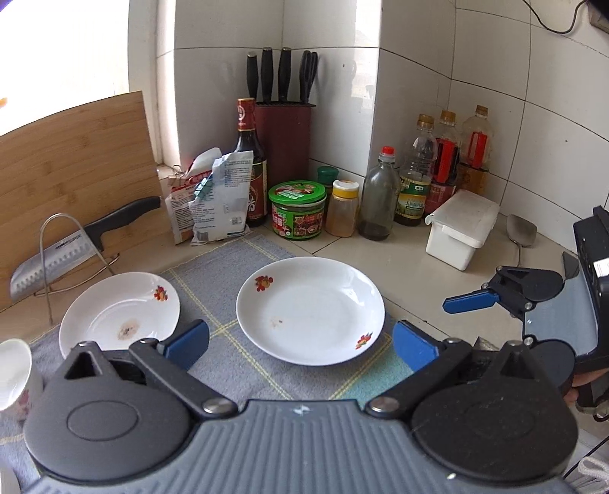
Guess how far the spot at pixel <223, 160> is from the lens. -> Depth: 42.7 cm.
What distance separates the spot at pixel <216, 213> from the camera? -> Estimated at 45.5 cm.
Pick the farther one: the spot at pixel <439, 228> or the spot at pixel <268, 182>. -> The spot at pixel <268, 182> is the more distant one.
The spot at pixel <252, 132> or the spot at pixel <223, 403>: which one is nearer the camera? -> The spot at pixel <223, 403> is in front.
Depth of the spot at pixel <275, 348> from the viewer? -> Somewhere near 28.9 cm.
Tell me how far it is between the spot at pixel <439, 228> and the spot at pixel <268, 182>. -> approx 31.9 cm
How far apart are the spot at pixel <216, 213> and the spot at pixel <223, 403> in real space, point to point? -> Straight line: 42.8 cm.
